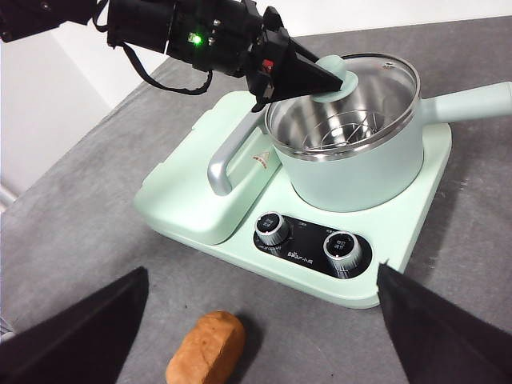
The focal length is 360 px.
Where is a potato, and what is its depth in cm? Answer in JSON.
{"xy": [206, 349], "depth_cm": 35.0}
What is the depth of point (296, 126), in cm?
41.9
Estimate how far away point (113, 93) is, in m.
1.36
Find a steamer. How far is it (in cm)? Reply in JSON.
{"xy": [353, 172], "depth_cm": 34.1}
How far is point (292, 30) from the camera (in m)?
0.85
